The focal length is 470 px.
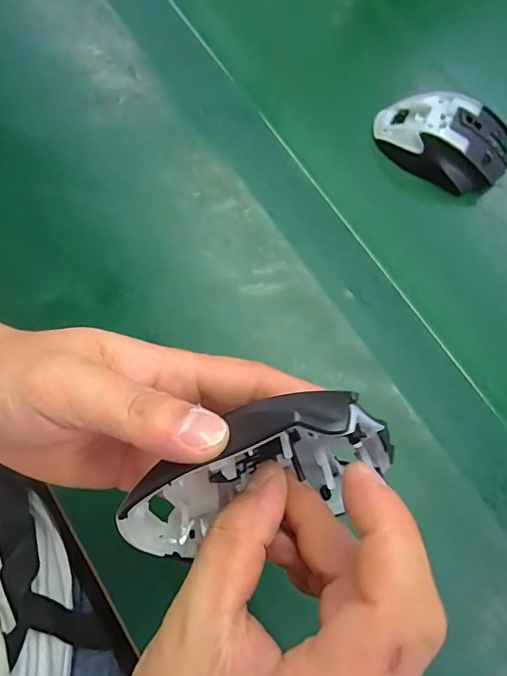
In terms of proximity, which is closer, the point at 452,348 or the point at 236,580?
the point at 236,580

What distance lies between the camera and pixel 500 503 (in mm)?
334

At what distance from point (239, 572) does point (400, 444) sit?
201 millimetres

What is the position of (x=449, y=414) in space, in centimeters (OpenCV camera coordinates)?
(14.6, 5.7, 35.4)

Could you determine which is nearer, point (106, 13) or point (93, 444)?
point (93, 444)

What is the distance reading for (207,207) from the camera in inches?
15.56

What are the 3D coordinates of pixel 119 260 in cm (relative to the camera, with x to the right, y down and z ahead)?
(-11.0, -6.4, 38.5)

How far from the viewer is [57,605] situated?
13.64 inches

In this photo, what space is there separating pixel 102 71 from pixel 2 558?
0.408 meters

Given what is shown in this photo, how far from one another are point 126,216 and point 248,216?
103 millimetres

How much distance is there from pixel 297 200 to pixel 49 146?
0.727ft

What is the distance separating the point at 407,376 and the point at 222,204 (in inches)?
8.03

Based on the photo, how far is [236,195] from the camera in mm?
398

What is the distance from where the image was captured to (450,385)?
36.2cm

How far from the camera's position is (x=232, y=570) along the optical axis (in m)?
0.168

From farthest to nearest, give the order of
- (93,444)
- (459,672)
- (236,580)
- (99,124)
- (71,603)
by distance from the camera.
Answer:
(99,124)
(71,603)
(459,672)
(93,444)
(236,580)

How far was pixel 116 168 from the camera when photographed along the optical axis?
1.328 feet

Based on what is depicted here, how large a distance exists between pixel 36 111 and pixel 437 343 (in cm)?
39.7

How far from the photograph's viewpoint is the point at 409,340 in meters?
0.370

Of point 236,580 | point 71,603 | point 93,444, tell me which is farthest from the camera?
point 71,603

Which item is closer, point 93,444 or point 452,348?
point 93,444

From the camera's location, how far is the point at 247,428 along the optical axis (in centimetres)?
17.3

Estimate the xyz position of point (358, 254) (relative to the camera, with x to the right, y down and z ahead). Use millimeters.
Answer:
(85, -68, 387)
